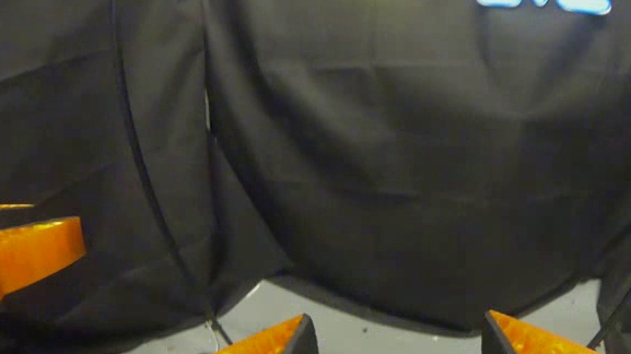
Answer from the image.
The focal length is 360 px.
Operator: How far back from the lens is the point at (420, 267)? Answer in cm. Return JSON.
Robot: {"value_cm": 99.1}
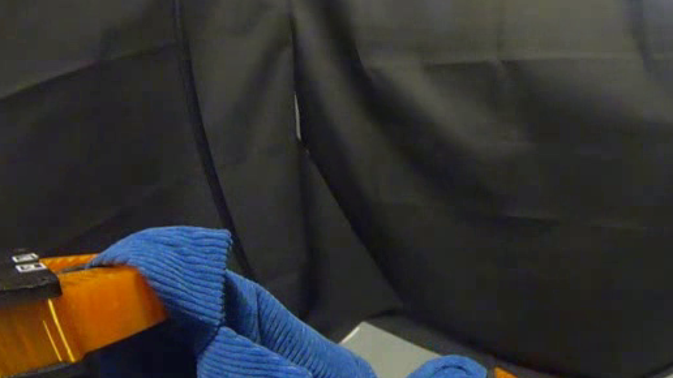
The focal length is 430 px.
Operator: How far back from the lens is the point at (492, 141)? Answer in cm. Return JSON.
Robot: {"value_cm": 83.7}
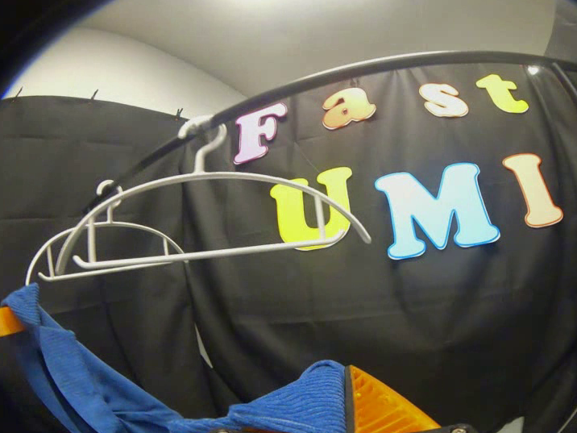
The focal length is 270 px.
Operator: How far back from the lens is the point at (318, 422)? Answer in cm. Return JSON.
Robot: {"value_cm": 7.0}
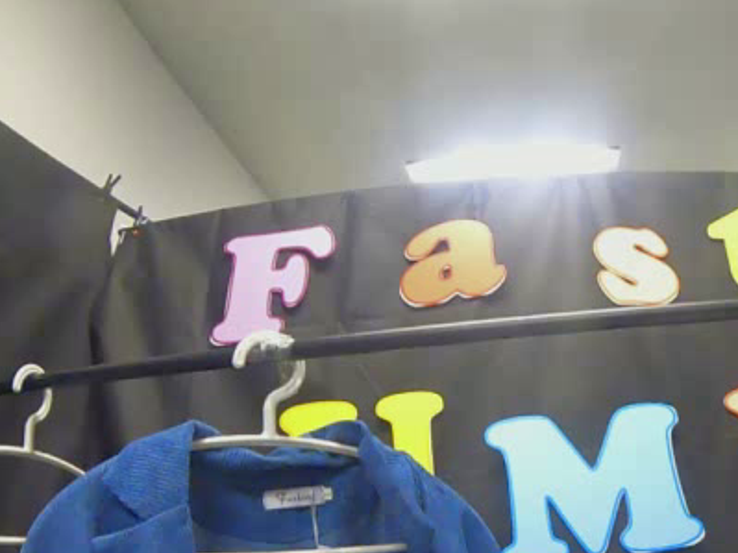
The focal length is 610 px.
Operator: How far back from the lens is the point at (692, 122)? Answer in cm. Return JSON.
Robot: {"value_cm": 269.3}
